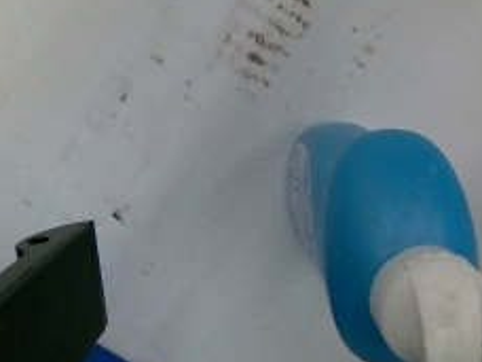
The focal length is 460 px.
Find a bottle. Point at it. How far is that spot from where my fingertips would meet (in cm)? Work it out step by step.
Where the fingertips would meet: at (318, 236), depth ~ 11.2 cm
Bottle: at (377, 202), depth ~ 14.5 cm
Ahead = object depth - fingertip depth = 14.5 - 11.2 = 3.3 cm
Right of the fingertips ~ 2.2 cm
Down from the fingertips ~ -1.0 cm
Total distance = sqrt(ahead**2 + right**2 + down**2) = sqrt(3.3**2 + 2.2**2 + (-1.0)**2) = 4.1 cm
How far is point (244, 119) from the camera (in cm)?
29.5
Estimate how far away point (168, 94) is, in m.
0.289
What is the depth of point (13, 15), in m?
0.273
